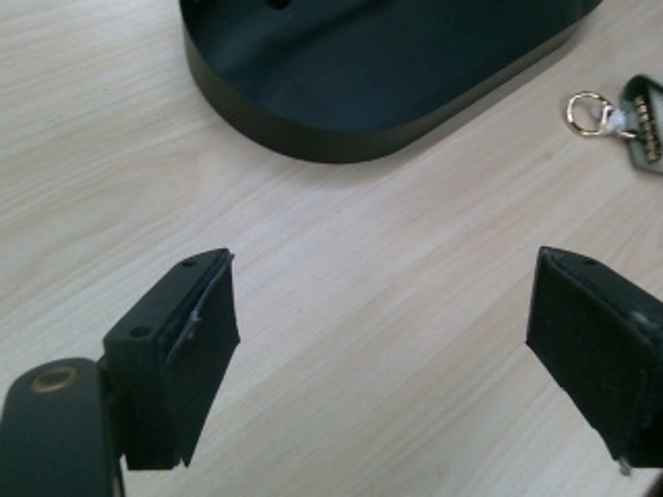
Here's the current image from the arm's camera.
Question: Which is the more faraway one, the spot at <71, 187> or the spot at <448, 222>?
Answer: spot at <448, 222>

Question: From the camera, how far is the spot at <384, 288>? In inches, please.
Answer: 8.4

Question: Estimate depth: the spot at <363, 319>. In inches, please.
Answer: 8.1

Question: Check whether the distance from the camera to the spot at <44, 162> exceeds 12 inches. (yes/no)
Answer: no

Question: I'd like the distance from the camera to the spot at <23, 98>. In inches, please.
Answer: 8.3

Question: distance from the spot at <297, 179> to the spot at <363, 319>? In inches, please.
Answer: 3.0

Question: How far would I have to move to get from the spot at <44, 162> to the spot at <71, 187> in a straight line? In inches, please.
Answer: 0.7

Question: How far is the spot at <297, 179> from where the picture was taken? In inches, please.
Answer: 8.8

